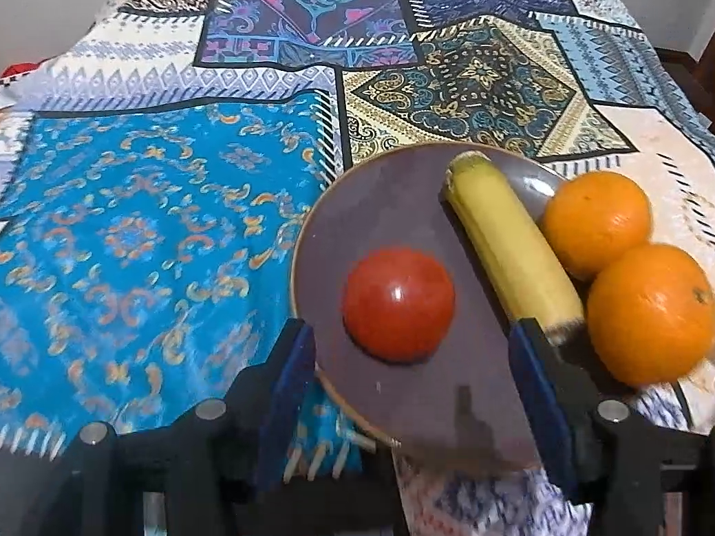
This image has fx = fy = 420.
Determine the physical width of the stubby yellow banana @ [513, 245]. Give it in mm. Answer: Just about 34 mm.
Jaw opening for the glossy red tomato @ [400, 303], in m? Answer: Maybe 0.048 m.
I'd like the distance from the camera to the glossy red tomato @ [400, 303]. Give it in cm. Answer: The depth is 16.6 cm.
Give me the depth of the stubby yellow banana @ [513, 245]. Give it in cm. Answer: I'd estimate 20.2 cm.
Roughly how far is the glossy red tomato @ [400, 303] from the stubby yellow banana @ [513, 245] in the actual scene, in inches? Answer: About 2.7 in apart.
